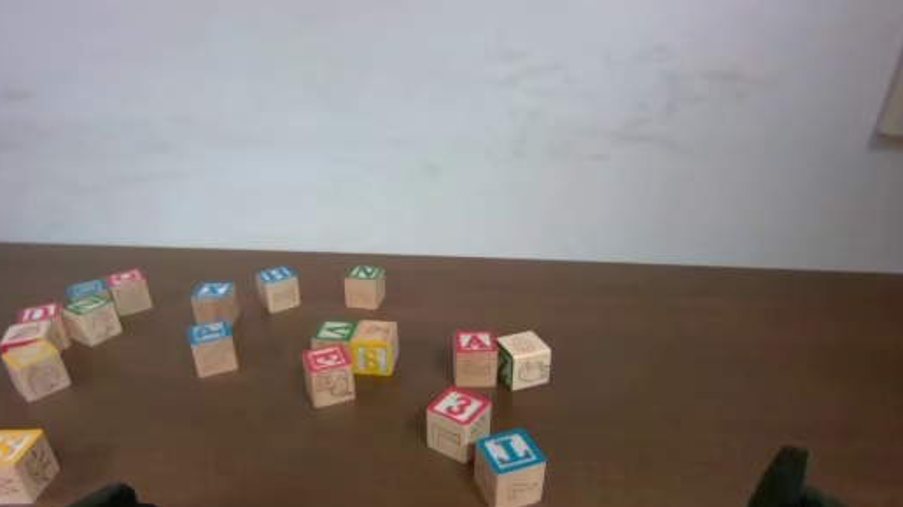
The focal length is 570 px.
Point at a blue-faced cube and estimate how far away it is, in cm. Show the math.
Location: (508, 455)
Opposite edges: (500, 435), (520, 505)
Size in the image = √((520 − 500)² + (505 − 435)²) = 73 px
Actual size ≈ 4.0 cm
Depth = focal length × actual size / size in the image = 570 × 4.0 / 73 = 31.2 cm
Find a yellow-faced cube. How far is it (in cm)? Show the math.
Location: (11, 471)
Opposite edges: (11, 430), (11, 504)
Size in the image = 504 − 430 = 74 px
Actual size ≈ 4.2 cm
Depth = focal length × actual size / size in the image = 570 × 4.2 / 74 = 32.4 cm
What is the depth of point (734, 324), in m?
0.500
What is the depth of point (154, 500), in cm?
32.9
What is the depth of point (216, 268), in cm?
61.7
